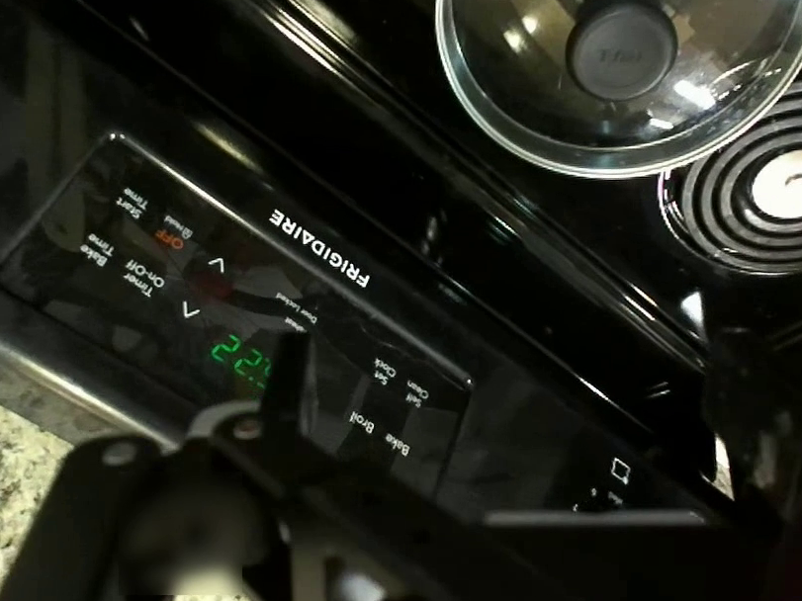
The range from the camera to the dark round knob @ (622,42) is 14.2 inches.
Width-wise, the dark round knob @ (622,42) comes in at 2.1 inches.
